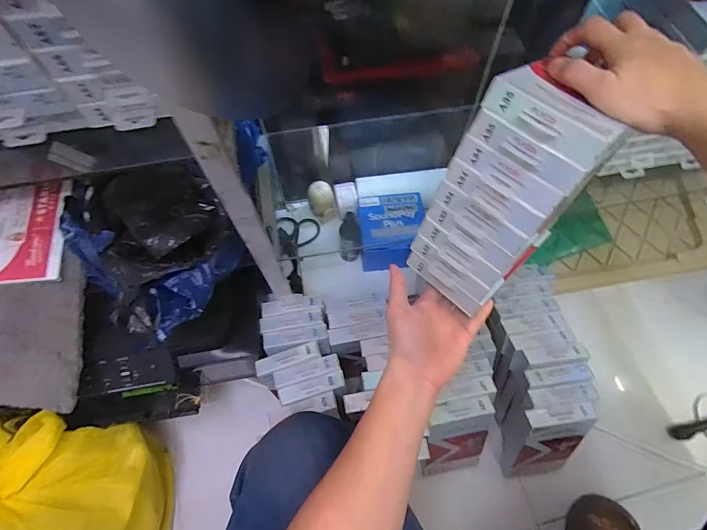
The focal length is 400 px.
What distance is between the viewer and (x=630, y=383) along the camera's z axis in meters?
0.812

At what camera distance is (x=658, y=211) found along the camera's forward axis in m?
0.820

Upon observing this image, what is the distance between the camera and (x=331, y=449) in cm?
43.4

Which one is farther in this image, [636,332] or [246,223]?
[636,332]

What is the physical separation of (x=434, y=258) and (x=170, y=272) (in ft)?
0.991

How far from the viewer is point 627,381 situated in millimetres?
814

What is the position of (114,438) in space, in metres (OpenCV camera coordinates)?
(-0.376, 0.274, 0.628)

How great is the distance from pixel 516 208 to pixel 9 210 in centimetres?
67.8

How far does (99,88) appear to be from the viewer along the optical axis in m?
0.345

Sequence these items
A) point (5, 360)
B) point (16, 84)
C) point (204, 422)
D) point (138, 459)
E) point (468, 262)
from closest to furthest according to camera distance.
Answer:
point (16, 84) → point (468, 262) → point (5, 360) → point (138, 459) → point (204, 422)

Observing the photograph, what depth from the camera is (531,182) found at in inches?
13.45

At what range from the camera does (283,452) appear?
0.441 m

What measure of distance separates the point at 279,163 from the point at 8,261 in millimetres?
493

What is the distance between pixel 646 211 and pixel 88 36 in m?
0.961

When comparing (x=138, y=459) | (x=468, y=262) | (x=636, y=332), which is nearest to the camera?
(x=468, y=262)

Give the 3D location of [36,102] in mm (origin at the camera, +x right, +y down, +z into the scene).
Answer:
(-267, -137, 335)

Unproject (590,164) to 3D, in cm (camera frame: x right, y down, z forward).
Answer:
(18.2, -7.7, 30.5)

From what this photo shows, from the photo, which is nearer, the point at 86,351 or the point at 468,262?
the point at 468,262

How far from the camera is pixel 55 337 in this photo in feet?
1.711

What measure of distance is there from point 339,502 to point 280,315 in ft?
1.151

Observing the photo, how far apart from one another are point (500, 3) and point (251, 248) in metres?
0.512

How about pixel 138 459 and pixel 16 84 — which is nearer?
pixel 16 84

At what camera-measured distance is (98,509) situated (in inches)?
22.32
